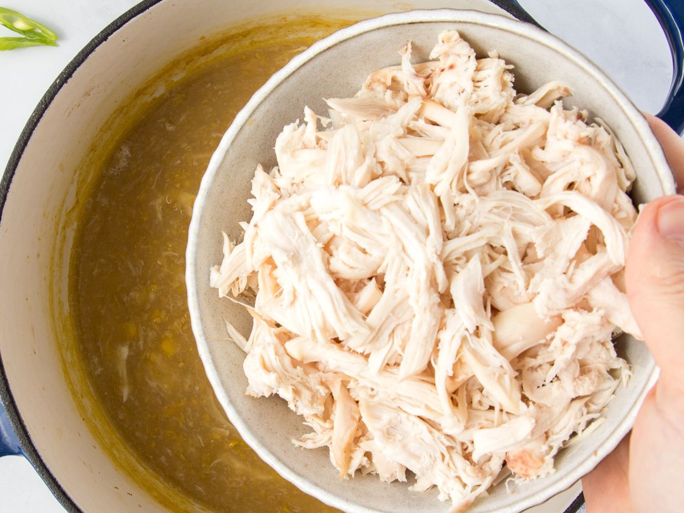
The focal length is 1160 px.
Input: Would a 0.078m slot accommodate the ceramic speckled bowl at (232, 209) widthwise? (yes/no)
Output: no
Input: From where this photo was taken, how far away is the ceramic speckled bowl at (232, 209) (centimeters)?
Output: 41.4
